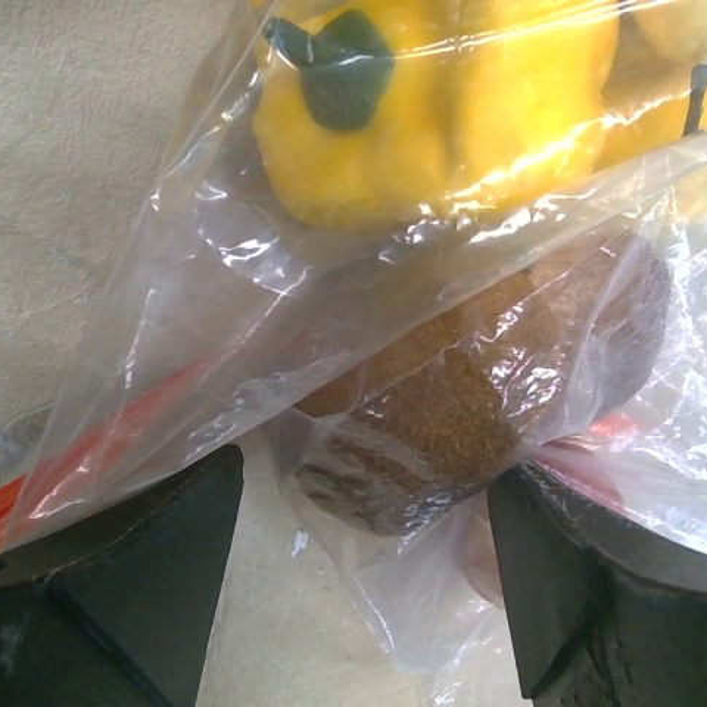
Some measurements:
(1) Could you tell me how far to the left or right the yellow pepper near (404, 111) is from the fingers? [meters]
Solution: Right by 0.011 m.
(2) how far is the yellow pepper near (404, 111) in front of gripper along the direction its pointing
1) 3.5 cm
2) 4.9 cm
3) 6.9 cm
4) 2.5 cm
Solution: 1)
